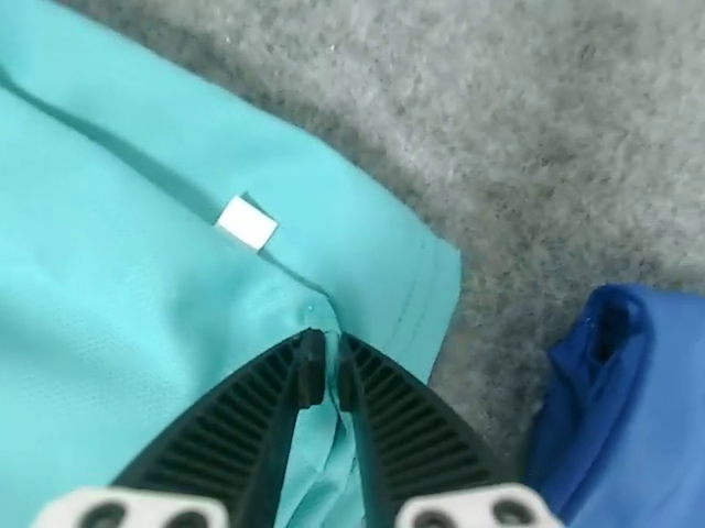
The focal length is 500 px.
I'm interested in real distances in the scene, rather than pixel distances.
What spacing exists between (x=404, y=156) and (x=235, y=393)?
0.10m

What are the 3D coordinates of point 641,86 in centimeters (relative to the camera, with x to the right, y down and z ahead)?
(9.6, -6.1, 17.1)

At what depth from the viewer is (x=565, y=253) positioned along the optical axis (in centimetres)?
17.5

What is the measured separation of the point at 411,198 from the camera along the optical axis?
0.16 m

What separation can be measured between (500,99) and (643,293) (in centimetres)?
7.5

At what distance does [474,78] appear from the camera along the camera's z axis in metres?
0.16

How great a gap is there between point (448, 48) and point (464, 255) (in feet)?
0.22

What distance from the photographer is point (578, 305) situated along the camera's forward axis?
7.03 inches

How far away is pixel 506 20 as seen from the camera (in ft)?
0.53

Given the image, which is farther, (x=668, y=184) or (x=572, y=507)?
(x=668, y=184)

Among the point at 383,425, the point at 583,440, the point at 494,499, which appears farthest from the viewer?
the point at 583,440

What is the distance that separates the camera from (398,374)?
11.0 centimetres

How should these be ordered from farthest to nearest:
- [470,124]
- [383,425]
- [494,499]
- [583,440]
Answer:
1. [470,124]
2. [583,440]
3. [383,425]
4. [494,499]

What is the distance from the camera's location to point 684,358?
14.7cm

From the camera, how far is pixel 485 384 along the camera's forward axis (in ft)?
0.58

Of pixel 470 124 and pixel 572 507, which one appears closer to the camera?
pixel 572 507

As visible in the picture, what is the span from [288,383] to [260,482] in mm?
24

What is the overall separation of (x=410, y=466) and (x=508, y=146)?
117 mm

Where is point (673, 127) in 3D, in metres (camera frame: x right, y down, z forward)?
(0.109, -0.049, 0.175)

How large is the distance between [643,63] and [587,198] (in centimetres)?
4.9

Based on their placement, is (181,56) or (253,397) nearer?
(253,397)

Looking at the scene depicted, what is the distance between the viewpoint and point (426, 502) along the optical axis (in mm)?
74

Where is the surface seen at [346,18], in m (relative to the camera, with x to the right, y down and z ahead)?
(-0.005, -0.076, 0.153)
